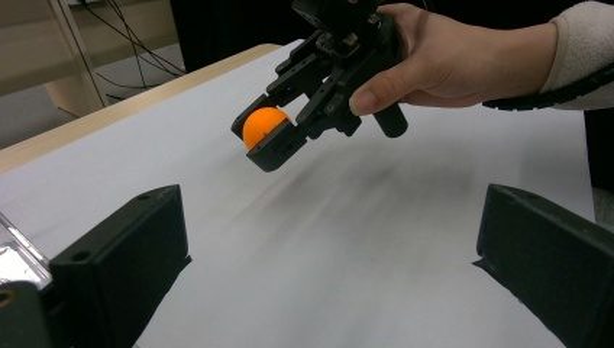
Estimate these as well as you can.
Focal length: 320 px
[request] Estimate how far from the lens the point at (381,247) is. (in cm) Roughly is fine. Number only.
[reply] 25
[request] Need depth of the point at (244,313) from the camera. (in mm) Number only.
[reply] 206
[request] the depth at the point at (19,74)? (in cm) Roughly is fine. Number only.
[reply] 122
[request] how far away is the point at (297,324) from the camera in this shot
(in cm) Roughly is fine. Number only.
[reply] 20
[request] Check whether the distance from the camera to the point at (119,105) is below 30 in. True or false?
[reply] true
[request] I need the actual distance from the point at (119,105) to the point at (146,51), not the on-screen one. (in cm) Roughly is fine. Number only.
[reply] 132
